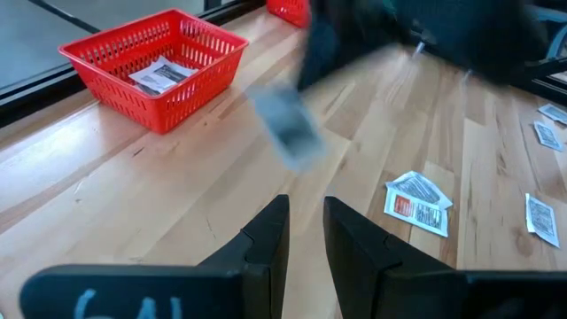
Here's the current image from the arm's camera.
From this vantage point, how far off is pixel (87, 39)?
roughly 27.4 cm
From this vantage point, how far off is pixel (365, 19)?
roughly 15.8 cm
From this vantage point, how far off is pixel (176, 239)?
roughly 21.8 cm
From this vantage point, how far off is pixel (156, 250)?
roughly 21.0 cm
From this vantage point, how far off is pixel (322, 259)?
roughly 23.1 cm
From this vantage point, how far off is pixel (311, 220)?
roughly 25.4 cm
